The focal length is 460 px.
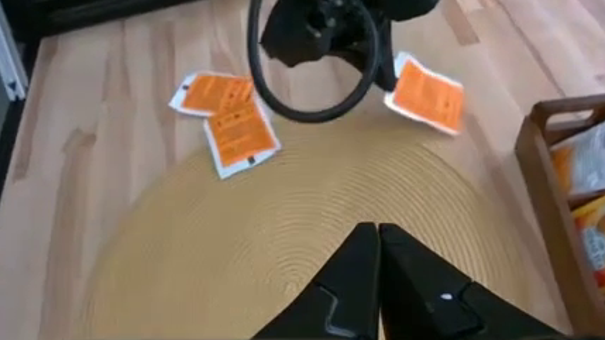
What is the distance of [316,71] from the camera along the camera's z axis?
1.709 feet

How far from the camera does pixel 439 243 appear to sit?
38.0 centimetres

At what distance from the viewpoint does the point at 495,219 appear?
1.251 ft

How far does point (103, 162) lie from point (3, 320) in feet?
0.558

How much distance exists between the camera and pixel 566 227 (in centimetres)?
32.3

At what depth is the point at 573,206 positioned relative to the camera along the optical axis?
334mm

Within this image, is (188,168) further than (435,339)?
Yes

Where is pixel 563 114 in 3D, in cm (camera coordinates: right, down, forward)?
(24.5, -5.2, 40.8)

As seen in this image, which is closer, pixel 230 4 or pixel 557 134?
pixel 557 134

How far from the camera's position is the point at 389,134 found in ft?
1.480

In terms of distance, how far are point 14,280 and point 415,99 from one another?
41.3 cm

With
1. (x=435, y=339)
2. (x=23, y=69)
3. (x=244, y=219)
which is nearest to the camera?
(x=435, y=339)

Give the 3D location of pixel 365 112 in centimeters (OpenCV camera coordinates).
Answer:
(6.7, -6.0, 47.2)

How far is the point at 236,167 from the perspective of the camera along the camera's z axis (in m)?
0.460

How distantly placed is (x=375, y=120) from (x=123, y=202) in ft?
0.869

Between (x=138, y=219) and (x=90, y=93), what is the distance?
0.206 meters

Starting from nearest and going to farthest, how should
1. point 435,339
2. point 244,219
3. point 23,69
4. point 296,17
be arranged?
point 435,339 → point 296,17 → point 244,219 → point 23,69

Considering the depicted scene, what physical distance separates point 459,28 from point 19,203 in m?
0.513

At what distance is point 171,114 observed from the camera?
1.717 ft

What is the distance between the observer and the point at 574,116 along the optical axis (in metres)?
0.405

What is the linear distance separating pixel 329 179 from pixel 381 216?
0.064m

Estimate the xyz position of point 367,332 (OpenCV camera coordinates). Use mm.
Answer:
(9, 21, 60)

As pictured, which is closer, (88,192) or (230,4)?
(88,192)
